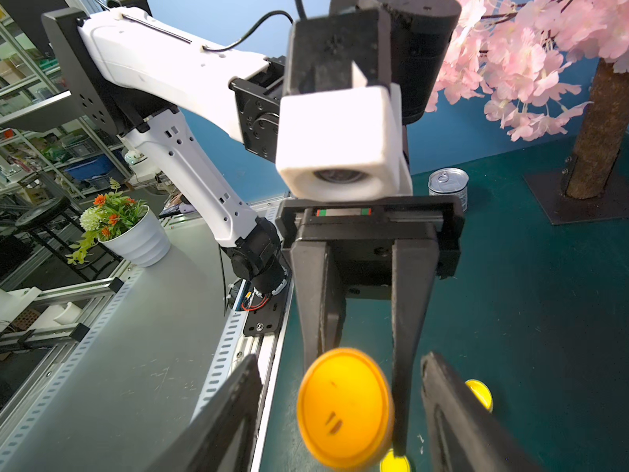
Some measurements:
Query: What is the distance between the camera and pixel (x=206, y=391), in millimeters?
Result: 462 millimeters, roughly.
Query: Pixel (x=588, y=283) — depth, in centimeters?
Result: It's roughly 34.6 centimeters from the lens.
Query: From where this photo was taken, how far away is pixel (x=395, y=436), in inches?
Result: 4.2 inches from the camera.
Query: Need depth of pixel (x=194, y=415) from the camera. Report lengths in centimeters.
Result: Roughly 44.3 centimeters.
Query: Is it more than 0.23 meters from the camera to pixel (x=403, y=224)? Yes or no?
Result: No.
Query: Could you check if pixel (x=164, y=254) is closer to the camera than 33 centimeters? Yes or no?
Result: No.
